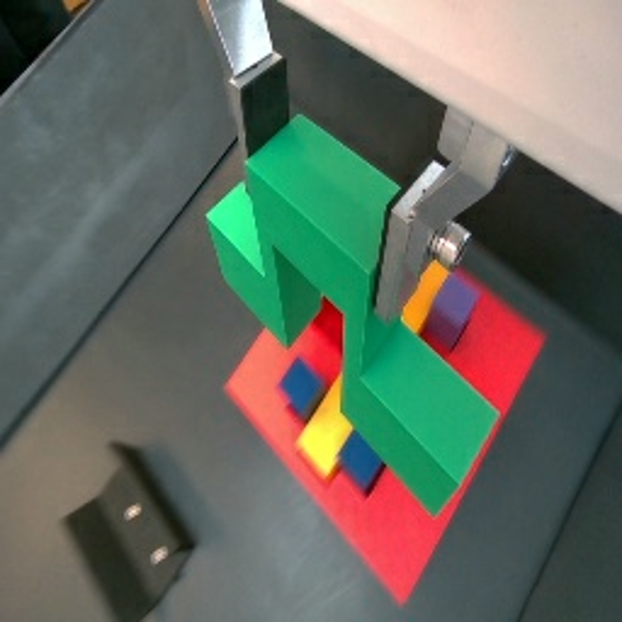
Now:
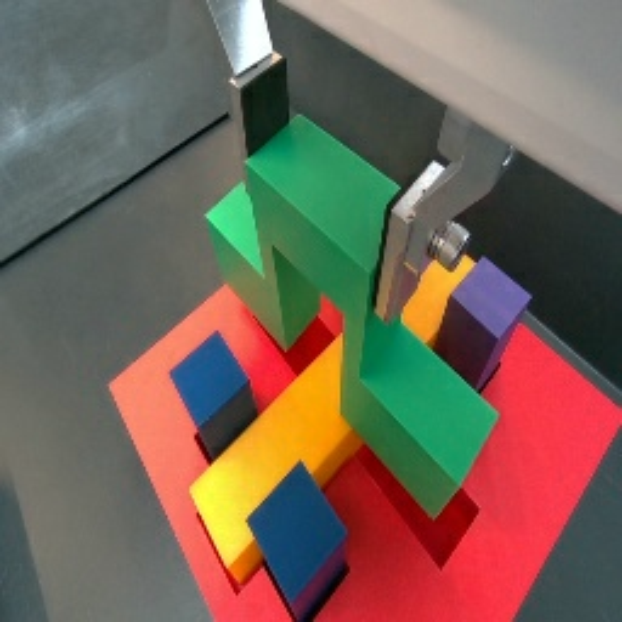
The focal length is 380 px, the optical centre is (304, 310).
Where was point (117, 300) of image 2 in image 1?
[200, 312]
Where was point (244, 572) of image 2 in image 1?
[330, 477]
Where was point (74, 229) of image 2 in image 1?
[151, 261]
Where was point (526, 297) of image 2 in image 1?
[474, 300]
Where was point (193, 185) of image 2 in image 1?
hidden
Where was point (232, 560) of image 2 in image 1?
[326, 475]
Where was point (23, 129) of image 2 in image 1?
[101, 198]
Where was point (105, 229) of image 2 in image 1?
[175, 256]
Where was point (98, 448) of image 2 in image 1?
[217, 419]
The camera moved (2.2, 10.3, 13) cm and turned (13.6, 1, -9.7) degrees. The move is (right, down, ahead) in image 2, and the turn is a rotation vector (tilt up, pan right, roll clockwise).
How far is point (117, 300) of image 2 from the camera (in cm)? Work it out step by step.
Same point in image 1: (200, 312)
Lens distortion: small
Corrected for the turn = (200, 312) rotated by (-13.6, -1, 9.7) degrees = (184, 385)
Parallax in y = 385 - 300 = 85 px
Pixels from centre = 385 - 310 = 75 px
Depth = (focal length * move down - pixels from centre * move ahead) / parallax = (380 * 10.3 - 75 * 13) / 85 = (3914 - 975) / 85 = 2939 / 85 = 34.6 cm
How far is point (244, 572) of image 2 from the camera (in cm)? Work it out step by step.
Same point in image 1: (330, 477)
Lens distortion: small, but non-square pixels can throw off triangulation
Depth by eye: about 19.3 cm
